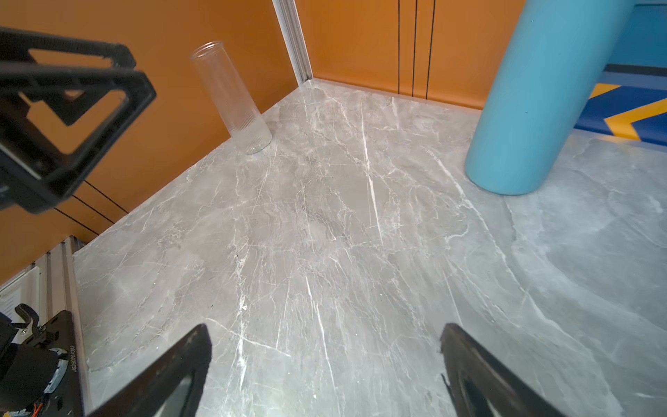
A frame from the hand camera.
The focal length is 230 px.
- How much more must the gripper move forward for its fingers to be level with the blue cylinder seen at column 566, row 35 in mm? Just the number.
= 173
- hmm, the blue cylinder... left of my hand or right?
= right
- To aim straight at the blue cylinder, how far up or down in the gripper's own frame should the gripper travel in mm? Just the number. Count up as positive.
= 116
